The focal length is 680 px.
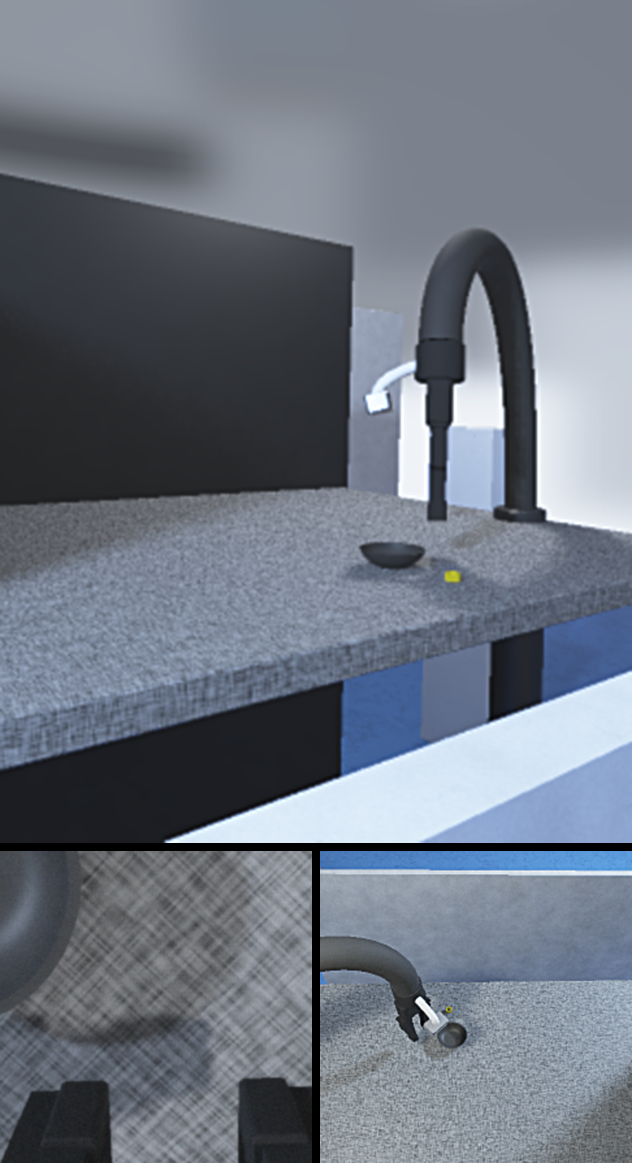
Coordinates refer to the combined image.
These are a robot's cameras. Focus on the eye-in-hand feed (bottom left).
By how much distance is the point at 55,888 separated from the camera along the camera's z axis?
6.58 inches

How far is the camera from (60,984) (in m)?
0.189

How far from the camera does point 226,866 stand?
0.174 m

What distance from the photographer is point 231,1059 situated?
191mm
